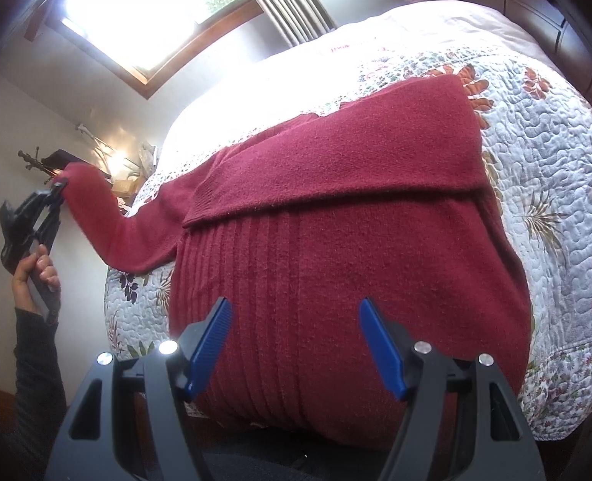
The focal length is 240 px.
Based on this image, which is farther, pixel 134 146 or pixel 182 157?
pixel 134 146

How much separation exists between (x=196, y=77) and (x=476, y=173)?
2.23m

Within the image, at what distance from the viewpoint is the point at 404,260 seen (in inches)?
7.50

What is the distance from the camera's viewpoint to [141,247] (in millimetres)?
431

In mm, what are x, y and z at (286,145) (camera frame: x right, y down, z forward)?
(-12, -124, 290)

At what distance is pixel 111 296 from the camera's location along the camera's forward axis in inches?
16.99

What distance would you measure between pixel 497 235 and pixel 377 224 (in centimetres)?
13.5

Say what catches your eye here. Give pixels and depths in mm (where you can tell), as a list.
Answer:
- red sweater (333, 241): 220 mm
- quilt (544, 153)

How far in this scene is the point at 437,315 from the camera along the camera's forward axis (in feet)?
0.55

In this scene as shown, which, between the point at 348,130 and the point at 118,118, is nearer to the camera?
the point at 348,130

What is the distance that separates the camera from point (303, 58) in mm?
817

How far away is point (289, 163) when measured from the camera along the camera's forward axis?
0.884ft

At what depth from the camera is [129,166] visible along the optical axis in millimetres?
2295

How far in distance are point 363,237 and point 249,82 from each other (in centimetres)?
113.4

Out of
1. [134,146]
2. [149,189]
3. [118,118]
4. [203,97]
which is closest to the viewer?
[149,189]

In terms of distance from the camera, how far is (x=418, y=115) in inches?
8.55

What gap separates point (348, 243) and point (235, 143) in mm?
394

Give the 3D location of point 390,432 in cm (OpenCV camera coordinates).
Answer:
(9.8, 20.1, 16.9)
